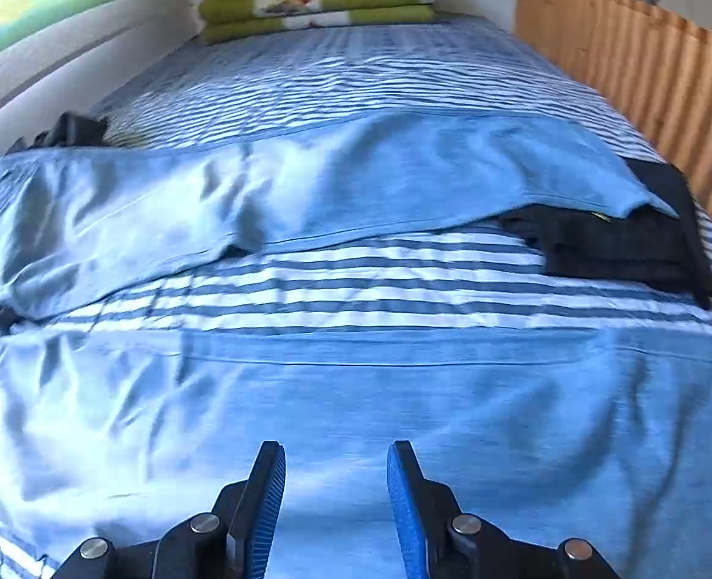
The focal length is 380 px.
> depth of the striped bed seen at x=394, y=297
About 25.6cm.
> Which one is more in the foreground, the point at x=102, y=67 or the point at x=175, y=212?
The point at x=175, y=212.
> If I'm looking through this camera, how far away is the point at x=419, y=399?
About 19.9cm.
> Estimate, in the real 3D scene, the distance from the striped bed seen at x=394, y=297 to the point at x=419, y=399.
About 8.0cm.
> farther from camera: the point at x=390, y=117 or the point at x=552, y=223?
The point at x=390, y=117.
